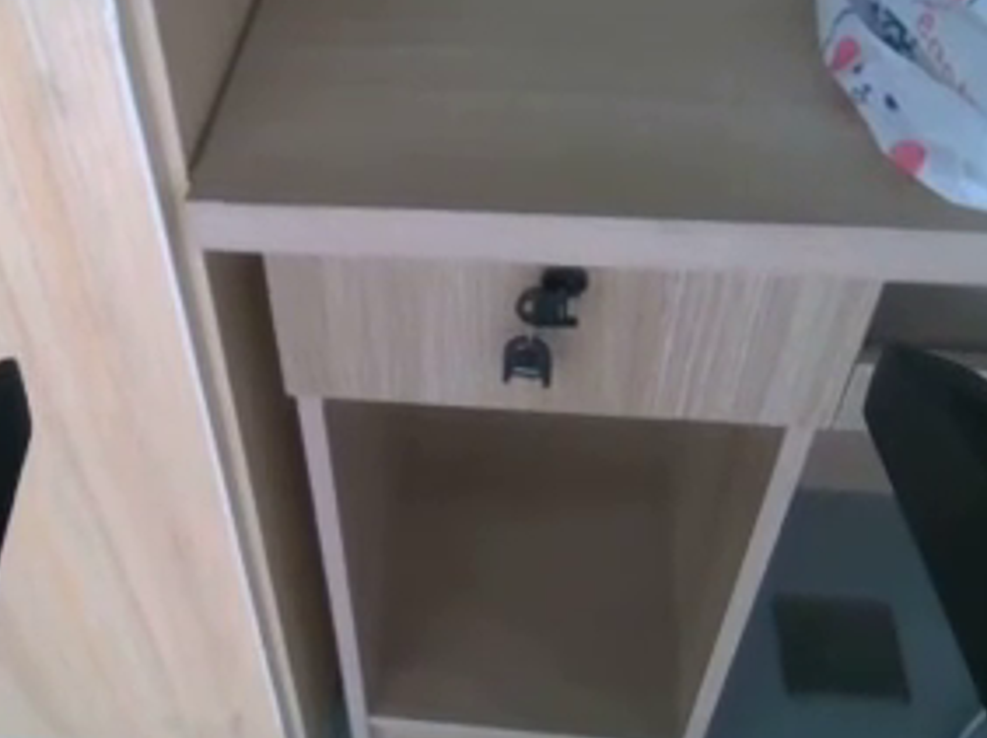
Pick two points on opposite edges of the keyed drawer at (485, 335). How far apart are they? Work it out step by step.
Actual size ~ 27.9 cm
Edges: (278, 325), (855, 354)
Size in pixels = sqrt((855 - 278)**2 + (354 - 325)**2) = 578 px
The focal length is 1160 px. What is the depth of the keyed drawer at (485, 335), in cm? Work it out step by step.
Distance = focal length * actual size / size in pixels = 1160 * 27.9 / 578 = 56.0 cm
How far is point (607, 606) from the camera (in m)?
1.005
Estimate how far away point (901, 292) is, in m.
0.572
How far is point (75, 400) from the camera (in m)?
0.632
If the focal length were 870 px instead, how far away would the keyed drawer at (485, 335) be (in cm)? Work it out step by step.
Distance = focal length * actual size / size in pixels = 870 * 27.9 / 578 = 42.0 cm
